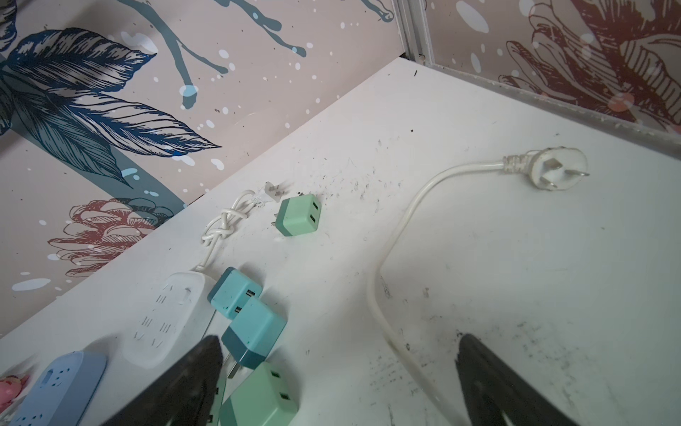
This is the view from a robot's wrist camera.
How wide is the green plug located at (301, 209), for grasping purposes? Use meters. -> Close to 0.053 meters.
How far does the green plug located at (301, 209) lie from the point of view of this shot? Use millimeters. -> Around 279 millimeters.
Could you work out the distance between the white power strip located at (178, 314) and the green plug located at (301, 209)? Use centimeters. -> roughly 17.0 centimeters
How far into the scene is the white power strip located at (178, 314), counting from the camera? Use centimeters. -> It's roughly 26.0 centimeters from the lens.
